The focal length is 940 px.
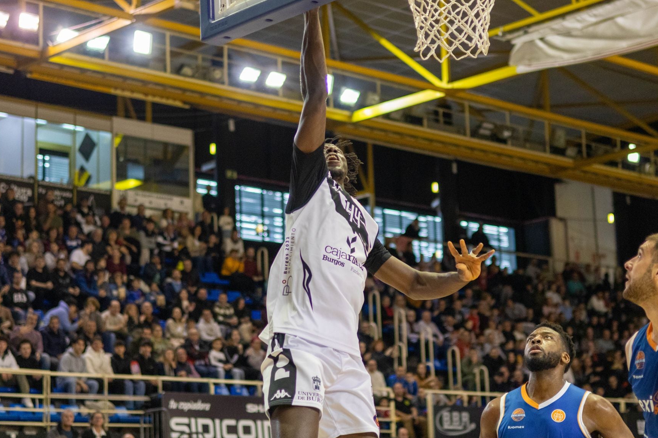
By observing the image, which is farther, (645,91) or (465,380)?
(645,91)

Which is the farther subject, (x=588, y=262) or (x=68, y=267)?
(x=588, y=262)

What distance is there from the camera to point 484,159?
23579 mm

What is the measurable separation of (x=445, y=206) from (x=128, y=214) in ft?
37.0

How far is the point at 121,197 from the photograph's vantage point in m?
20.1

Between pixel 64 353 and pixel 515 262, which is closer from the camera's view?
pixel 64 353

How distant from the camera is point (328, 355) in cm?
425

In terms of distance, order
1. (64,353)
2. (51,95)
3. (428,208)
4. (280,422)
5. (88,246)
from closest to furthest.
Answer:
(280,422)
(64,353)
(88,246)
(51,95)
(428,208)

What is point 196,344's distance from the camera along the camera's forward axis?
16.0 meters

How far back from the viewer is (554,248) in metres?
28.5

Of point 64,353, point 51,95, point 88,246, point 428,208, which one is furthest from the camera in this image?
point 428,208

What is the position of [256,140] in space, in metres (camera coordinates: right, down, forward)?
(-1.96, -2.12, 25.42)

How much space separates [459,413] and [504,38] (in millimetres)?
6370

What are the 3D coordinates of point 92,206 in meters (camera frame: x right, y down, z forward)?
(-4.89, -0.26, 19.35)

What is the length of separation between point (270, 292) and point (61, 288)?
11.9 m

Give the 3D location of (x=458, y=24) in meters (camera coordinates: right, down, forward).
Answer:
(1.00, -1.51, 7.26)

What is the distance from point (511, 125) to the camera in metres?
23.8

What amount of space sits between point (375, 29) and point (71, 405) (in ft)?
36.2

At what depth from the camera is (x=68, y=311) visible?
597 inches

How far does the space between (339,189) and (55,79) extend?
586 inches

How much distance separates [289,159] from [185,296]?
951cm

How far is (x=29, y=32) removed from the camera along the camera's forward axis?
1715 centimetres

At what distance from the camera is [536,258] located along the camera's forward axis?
1077 inches
